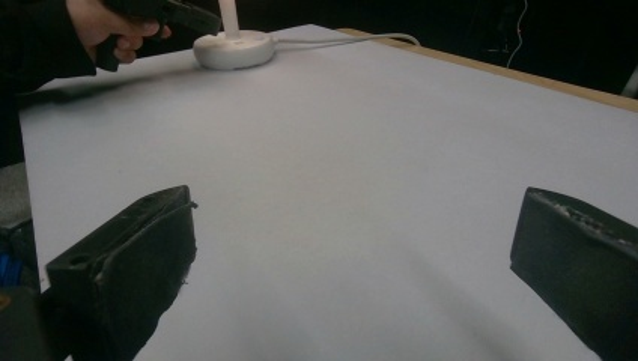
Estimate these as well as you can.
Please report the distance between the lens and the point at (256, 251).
20.1 centimetres

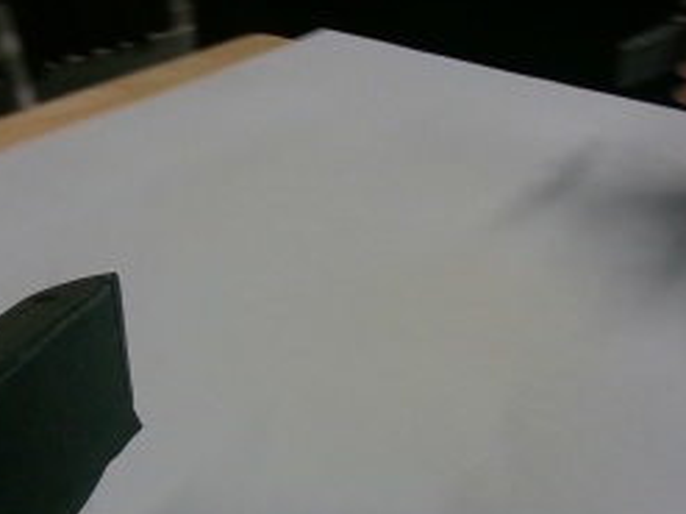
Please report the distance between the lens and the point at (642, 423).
25.4 centimetres

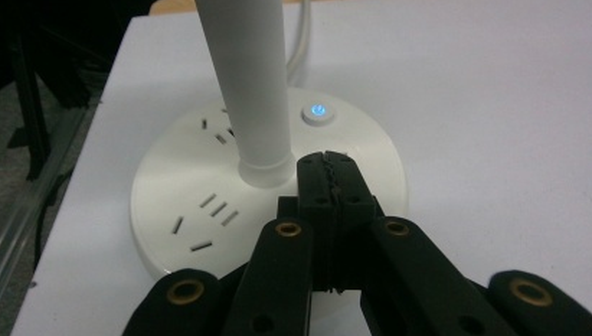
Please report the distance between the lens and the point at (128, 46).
26.4 centimetres

